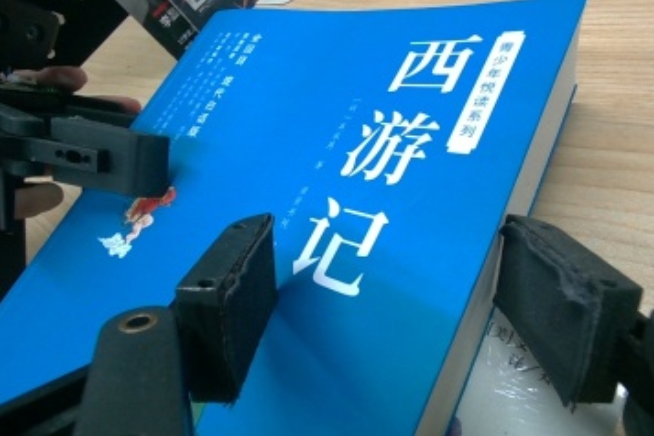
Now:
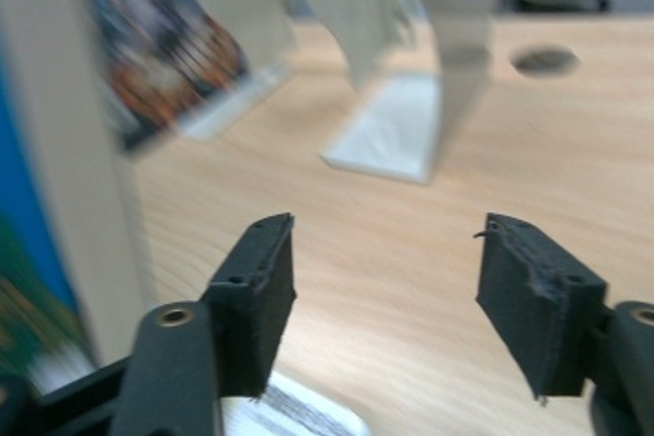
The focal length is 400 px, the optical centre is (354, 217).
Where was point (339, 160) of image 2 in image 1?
out of view
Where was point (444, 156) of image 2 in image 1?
out of view
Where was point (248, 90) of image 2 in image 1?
out of view
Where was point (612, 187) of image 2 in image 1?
out of view
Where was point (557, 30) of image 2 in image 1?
out of view
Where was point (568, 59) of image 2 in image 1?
out of view
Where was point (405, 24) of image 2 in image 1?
out of view
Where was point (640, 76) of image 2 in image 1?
out of view
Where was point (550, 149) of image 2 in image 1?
out of view
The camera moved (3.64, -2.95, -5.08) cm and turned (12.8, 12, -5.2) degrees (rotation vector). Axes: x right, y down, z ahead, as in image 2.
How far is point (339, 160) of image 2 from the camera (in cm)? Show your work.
Same point in image 1: out of view, so can't triangulate
Depth by eye ≈ 28.9 cm
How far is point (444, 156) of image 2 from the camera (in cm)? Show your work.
Same point in image 1: out of view, so can't triangulate
Depth by eye ≈ 26.9 cm
